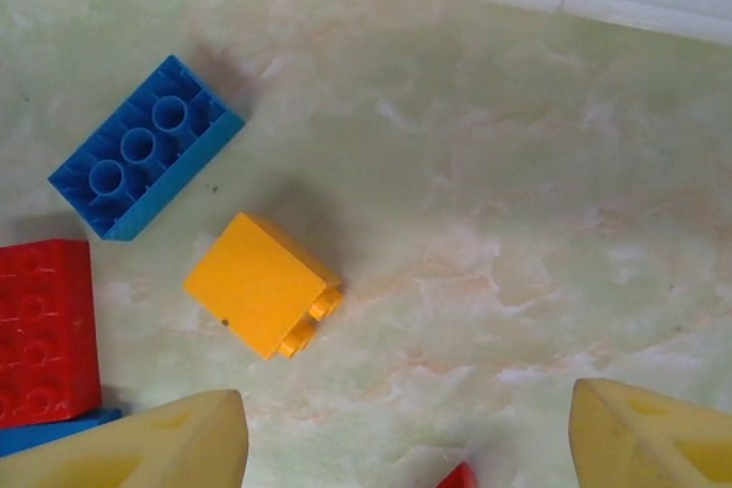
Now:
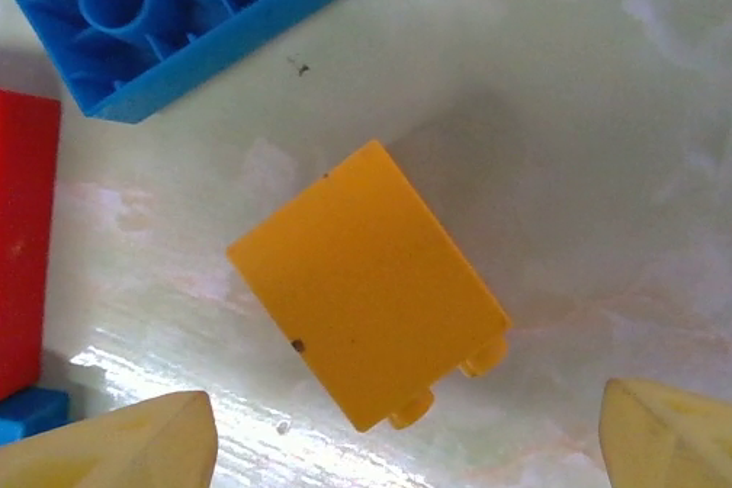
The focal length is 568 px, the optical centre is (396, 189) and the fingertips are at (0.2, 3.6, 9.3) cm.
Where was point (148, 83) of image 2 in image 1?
[132, 215]
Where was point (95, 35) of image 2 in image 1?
[100, 199]
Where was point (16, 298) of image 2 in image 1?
[81, 352]
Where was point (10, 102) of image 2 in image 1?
[63, 244]
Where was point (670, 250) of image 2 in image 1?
[438, 234]
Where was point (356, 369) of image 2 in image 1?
[256, 325]
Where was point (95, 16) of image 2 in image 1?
[99, 189]
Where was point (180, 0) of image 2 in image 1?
[140, 171]
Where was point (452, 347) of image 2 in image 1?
[301, 301]
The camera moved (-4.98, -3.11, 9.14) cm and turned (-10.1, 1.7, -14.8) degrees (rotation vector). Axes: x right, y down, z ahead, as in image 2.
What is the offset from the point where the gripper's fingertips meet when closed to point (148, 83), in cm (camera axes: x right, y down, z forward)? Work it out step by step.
In image 1: (132, 215)
Lens distortion: small
Without the rotation = (132, 215) rotated by (10.1, -1.7, 14.8) degrees = (122, 42)
Parallax in y = 42 - 83 = -41 px
Pixels from centre = 42 - 189 = -147 px
Depth = (focal length · move down - pixels from centre · move ahead) / parallax = (568 · (-3.11) - (-147) · 9.14) / (-41) = (-1766.48 - (-1343.58)) / (-41) = -422.9 / (-41) = 10.3 cm
Right of the camera = (x - centre x) · depth / focal length = (148 - 396) · 10.3 / 568 = -4.5 cm
Down from the camera = (y - centre y) · depth / focal length = (83 - 189) · 10.3 / 568 = -1.9 cm
From the fingertips = (right, down, depth) - fingertips = (-4.5, -1.9, 10.3) - (0.2, 3.6, 9.3) = (-4.7, -5.5, 1.0) cm
If I closed now, would that point be between the fingertips? no
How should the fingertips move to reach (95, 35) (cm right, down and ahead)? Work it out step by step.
In image 1: (100, 199)
Lens distortion: small
Without the rotation = (100, 199) rotated by (10.1, -1.7, 14.8) degrees = (91, 17)
Parallax in y = 17 - 35 = -18 px
Pixels from centre = 17 - 189 = -172 px
Depth = (focal length · move down - pixels from centre · move ahead) / parallax = (568 · (-3.11) - (-172) · 9.14) / (-18) = (-1766.48 - (-1572.08)) / (-18) = -194.4 / (-18) = 10.8 cm
Right of the camera = (x - centre x) · depth / focal length = (95 - 396) · 10.8 / 568 = -5.7 cm
Down from the camera = (y - centre y) · depth / focal length = (35 - 189) · 10.8 / 568 = -2.9 cm
From the fingertips = (right, down, depth) - fingertips = (-5.7, -2.9, 10.8) - (0.2, 3.6, 9.3) = (-5.9, -6.5, 1.5) cm
If I closed now, would that point be between the fingertips? no
